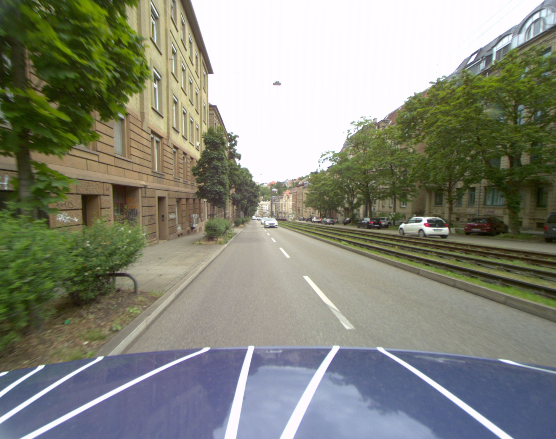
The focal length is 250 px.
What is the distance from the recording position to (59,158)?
2.36 meters

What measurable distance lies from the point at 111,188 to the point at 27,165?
7.24 metres

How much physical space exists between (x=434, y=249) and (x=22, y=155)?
12840 millimetres

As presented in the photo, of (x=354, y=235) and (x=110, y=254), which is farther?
(x=354, y=235)

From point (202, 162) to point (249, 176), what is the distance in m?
7.09

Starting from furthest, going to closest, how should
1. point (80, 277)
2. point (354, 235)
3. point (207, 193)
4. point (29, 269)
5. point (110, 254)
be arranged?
point (354, 235) → point (207, 193) → point (110, 254) → point (80, 277) → point (29, 269)

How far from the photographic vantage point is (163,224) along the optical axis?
14.0m

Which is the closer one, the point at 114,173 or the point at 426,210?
the point at 114,173

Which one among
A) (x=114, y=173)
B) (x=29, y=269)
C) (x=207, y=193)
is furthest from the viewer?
(x=207, y=193)

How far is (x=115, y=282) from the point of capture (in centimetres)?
346

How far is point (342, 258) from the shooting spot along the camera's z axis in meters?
9.04

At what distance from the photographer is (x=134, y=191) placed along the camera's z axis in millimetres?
10549

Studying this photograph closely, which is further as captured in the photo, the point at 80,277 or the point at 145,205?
the point at 145,205

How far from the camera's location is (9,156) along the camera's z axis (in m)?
2.06

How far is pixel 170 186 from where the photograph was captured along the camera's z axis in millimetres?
15043

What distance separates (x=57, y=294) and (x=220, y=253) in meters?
8.85

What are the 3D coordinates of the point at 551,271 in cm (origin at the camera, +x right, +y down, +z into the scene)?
(704, 135, 735)

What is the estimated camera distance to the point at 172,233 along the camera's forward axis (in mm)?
14992

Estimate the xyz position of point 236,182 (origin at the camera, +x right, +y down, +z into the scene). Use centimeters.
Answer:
(-314, -269, 1819)

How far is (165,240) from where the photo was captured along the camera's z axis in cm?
1410

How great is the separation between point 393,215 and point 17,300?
34267mm

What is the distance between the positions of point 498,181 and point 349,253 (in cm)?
1509

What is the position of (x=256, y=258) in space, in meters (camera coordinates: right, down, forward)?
(-0.84, 1.42, 8.99)
